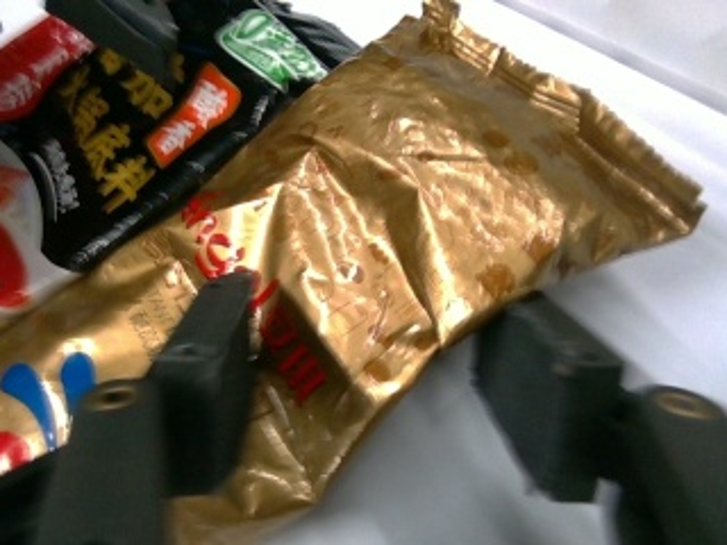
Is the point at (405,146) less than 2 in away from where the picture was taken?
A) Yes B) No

B

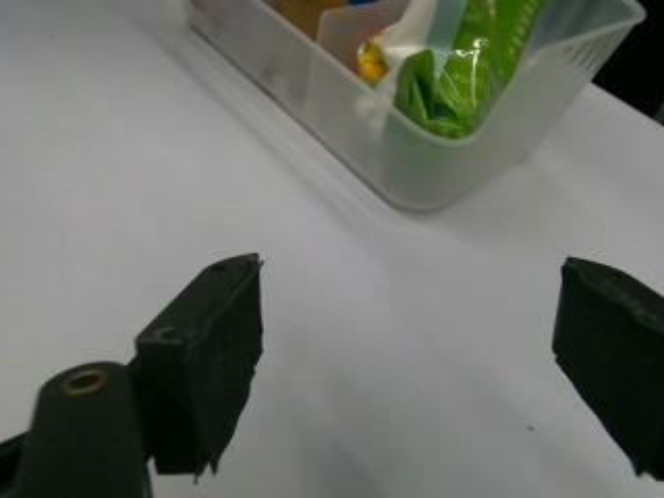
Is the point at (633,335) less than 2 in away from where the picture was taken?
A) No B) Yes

A

